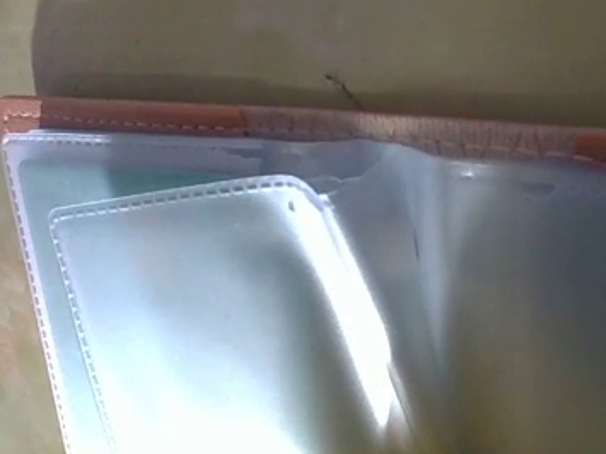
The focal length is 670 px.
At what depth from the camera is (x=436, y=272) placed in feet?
0.253

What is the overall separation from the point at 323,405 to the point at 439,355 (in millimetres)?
20

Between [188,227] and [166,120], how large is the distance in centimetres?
1.7

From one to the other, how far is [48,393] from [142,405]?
0.157 feet

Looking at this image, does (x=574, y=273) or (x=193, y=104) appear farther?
(x=193, y=104)

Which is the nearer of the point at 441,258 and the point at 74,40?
the point at 441,258

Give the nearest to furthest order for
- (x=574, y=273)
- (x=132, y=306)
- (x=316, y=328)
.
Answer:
(x=574, y=273), (x=316, y=328), (x=132, y=306)

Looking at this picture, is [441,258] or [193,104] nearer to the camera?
[441,258]

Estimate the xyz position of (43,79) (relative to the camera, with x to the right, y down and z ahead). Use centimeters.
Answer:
(-4.5, -2.6, 12.2)

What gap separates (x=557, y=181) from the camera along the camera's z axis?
66 mm

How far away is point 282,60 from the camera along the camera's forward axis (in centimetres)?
8.8

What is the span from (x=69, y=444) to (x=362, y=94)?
10.1 cm

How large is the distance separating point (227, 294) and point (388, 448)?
31 millimetres

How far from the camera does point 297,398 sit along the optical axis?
0.094 meters

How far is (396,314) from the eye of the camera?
8.0cm

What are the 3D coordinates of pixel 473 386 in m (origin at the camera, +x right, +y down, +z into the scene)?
(0.021, 0.019, 0.078)

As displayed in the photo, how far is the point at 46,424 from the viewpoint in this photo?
160 mm

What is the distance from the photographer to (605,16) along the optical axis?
0.202 ft

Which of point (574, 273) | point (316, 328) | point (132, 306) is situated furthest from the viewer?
point (132, 306)

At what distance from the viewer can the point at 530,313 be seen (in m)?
0.071

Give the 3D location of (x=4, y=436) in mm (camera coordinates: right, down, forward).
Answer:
(-77, 54, 177)

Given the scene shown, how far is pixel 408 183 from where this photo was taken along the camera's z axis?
3.00 inches

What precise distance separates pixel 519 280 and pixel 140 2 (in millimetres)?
68
